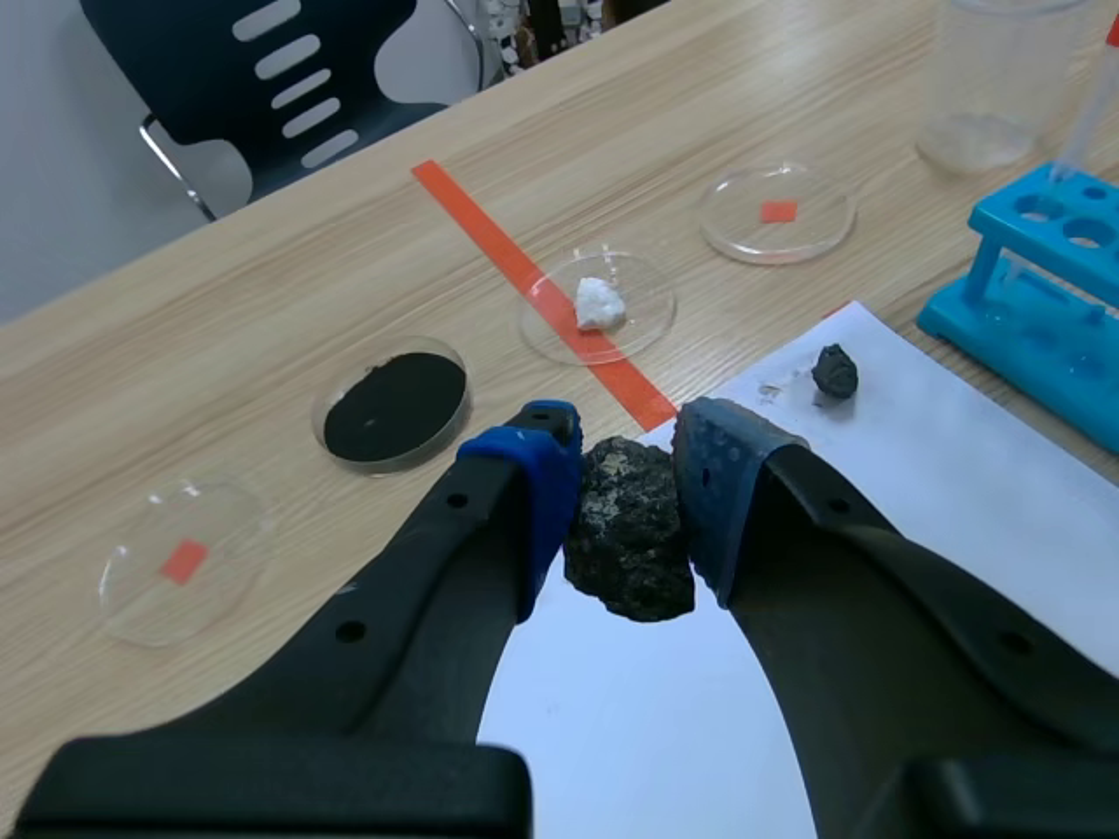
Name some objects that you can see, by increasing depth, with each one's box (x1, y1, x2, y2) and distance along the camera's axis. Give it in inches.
- white paper sheet: [479, 304, 1119, 839], 10.2 in
- blue test tube rack: [918, 164, 1119, 451], 12.8 in
- clear petri dish: [100, 479, 269, 647], 13.9 in
- clear plastic cup: [918, 0, 1091, 173], 14.6 in
- petri dish with black powder: [313, 337, 470, 474], 15.0 in
- white rock: [575, 276, 626, 330], 15.1 in
- clear petri dish: [518, 248, 677, 365], 16.0 in
- clear petri dish: [698, 163, 855, 264], 16.5 in
- black chair: [80, 0, 444, 220], 42.2 in

